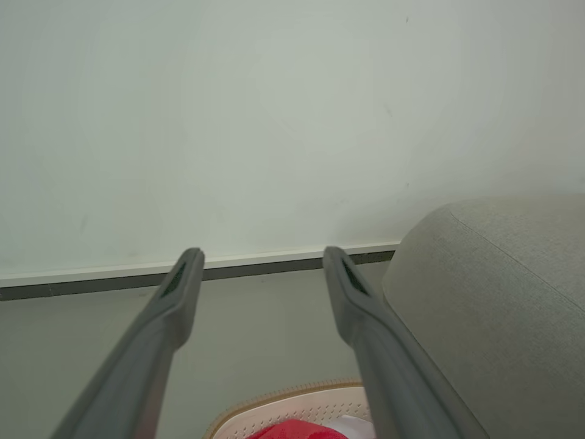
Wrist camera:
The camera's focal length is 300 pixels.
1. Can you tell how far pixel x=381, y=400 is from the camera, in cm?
Estimated at 6.4 cm.
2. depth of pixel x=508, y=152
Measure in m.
Somewhere near 0.865 m.
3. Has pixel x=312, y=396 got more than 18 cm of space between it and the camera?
Yes
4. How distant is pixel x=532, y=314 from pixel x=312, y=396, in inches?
Estimated: 12.1 in.
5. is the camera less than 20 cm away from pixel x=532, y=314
No
